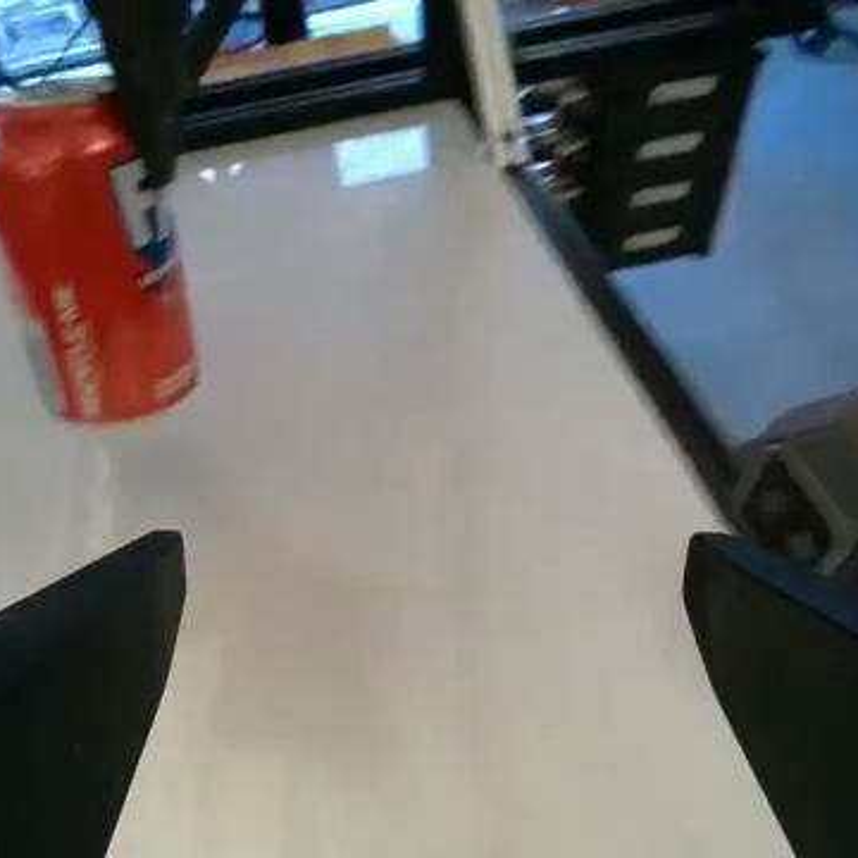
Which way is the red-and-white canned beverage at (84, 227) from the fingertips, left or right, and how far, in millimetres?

Left: 94 mm.

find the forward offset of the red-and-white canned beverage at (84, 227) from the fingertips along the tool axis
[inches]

6 in.

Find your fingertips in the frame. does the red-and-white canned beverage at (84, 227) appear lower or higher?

Higher.

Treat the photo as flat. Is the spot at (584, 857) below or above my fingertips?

Below.

